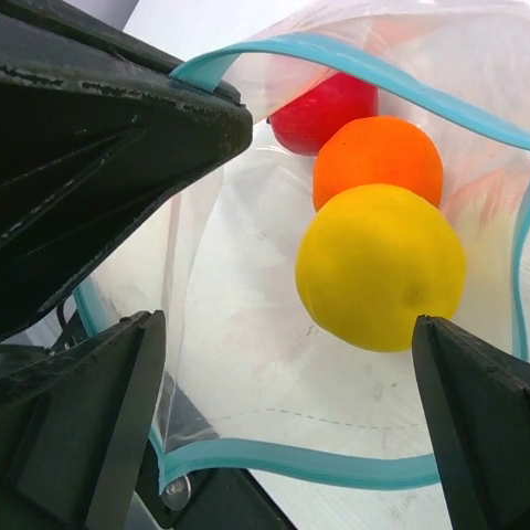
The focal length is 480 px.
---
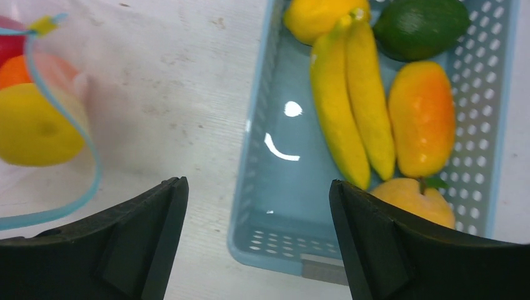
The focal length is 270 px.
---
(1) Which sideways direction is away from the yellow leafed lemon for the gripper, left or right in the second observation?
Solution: Right
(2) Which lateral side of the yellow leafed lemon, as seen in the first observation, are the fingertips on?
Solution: Left
